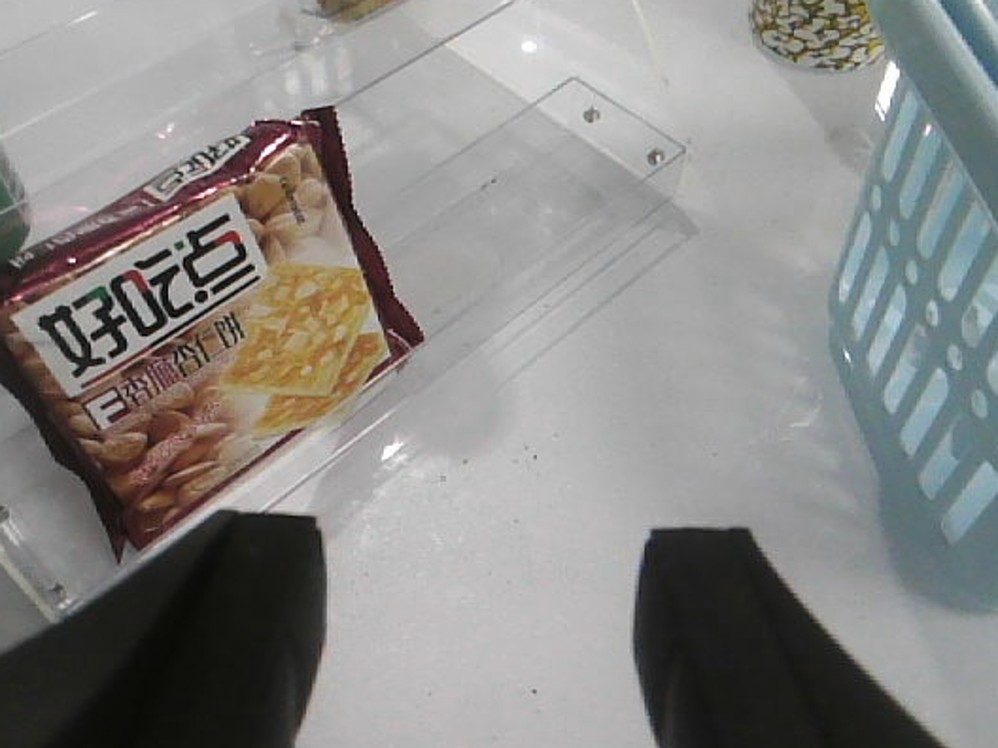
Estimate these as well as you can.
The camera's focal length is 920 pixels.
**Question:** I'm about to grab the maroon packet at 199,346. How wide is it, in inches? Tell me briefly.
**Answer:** Side to side, the width of the maroon packet at 199,346 is about 5.4 inches.

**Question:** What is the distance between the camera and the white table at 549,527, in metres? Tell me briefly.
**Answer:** In this image, the depth of the white table at 549,527 is roughly 0.380 metres.

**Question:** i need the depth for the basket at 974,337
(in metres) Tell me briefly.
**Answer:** The z-distance from the camera to the basket at 974,337 is 0.305 metres.

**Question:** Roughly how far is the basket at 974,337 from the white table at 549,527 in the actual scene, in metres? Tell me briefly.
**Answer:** The estimated distance from the white table at 549,527 to the basket at 974,337 is 0.171 metres.

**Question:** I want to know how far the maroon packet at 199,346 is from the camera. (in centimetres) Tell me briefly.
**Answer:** The maroon packet at 199,346 appears at a camera distance of 32.7 centimetres.

